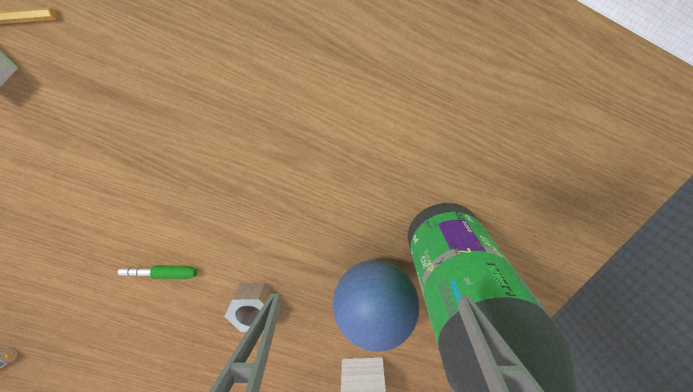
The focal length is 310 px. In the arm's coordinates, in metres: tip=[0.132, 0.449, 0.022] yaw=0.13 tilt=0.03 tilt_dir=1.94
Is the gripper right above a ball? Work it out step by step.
Ball: pixel (376, 305)
Going straight down, the gripper lands at: (361, 183)
Offset right in the picture ~ 0.010 m
Offset up in the picture ~ -0.065 m
Picture right, in the arm's axes = (cos(yaw), sin(yaw)) = (cos(0.13), sin(0.13)) = (0.992, 0.130)
Picture up, in the arm's axes = (-sin(yaw), cos(yaw)) = (-0.130, 0.992)
Move = offset right * picture right + offset up * picture up = 0.010 * (0.992, 0.130) + (-0.065) * (-0.130, 0.992) = (0.018, -0.063) m
Goal = tip + move = (0.132, 0.449) + (0.018, -0.063) = (0.150, 0.386) m
Length of the move = sqrt(0.018**2 + (-0.063)**2) = 0.066 m
Lined up (within 0.02 m)? 0.066 >= 0.02, so no
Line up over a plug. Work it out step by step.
Plug: pixel (162, 272)
Going straight down, the gripper lands at: (361, 183)
Offset right in the picture ~ -0.168 m
Offset up in the picture ~ -0.079 m
Picture right, in the arm's axes = (cos(yaw), sin(yaw)) = (cos(0.13), sin(0.13)) = (0.992, 0.130)
Picture up, in the arm's axes = (-sin(yaw), cos(yaw)) = (-0.130, 0.992)
Move = offset right * picture right + offset up * picture up = -0.168 * (0.992, 0.130) + (-0.079) * (-0.130, 0.992) = (-0.156, -0.100) m
Goal = tip + move = (0.132, 0.449) + (-0.156, -0.100) = (-0.024, 0.349) m
Length of the move = sqrt((-0.156)**2 + (-0.100)**2) = 0.185 m
Lined up already (within 0.02 m)? 0.185 >= 0.02, so no
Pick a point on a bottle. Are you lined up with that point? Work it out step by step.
Bottle: pixel (495, 289)
Going straight down, the gripper lands at: (361, 183)
Offset right in the picture ~ 0.064 m
Offset up in the picture ~ -0.015 m
Picture right, in the arm's axes = (cos(yaw), sin(yaw)) = (cos(0.13), sin(0.13)) = (0.992, 0.130)
Picture up, in the arm's axes = (-sin(yaw), cos(yaw)) = (-0.130, 0.992)
Move = offset right * picture right + offset up * picture up = 0.064 * (0.992, 0.130) + (-0.015) * (-0.130, 0.992) = (0.065, -0.007) m
Goal = tip + move = (0.132, 0.449) + (0.065, -0.007) = (0.197, 0.442) m
Length of the move = sqrt(0.065**2 + (-0.007)**2) = 0.065 m
Lined up (within 0.02 m)? 0.065 >= 0.02, so no
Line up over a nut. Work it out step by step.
Nut: pixel (247, 297)
Going straight down, the gripper lands at: (361, 183)
Offset right in the picture ~ -0.095 m
Offset up in the picture ~ -0.097 m
Picture right, in the arm's axes = (cos(yaw), sin(yaw)) = (cos(0.13), sin(0.13)) = (0.992, 0.130)
Picture up, in the arm's axes = (-sin(yaw), cos(yaw)) = (-0.130, 0.992)
Move = offset right * picture right + offset up * picture up = -0.095 * (0.992, 0.130) + (-0.097) * (-0.130, 0.992) = (-0.082, -0.109) m
Goal = tip + move = (0.132, 0.449) + (-0.082, -0.109) = (0.050, 0.340) m
Length of the move = sqrt((-0.082)**2 + (-0.109)**2) = 0.136 m
Lined up already (within 0.02 m)? 0.136 >= 0.02, so no
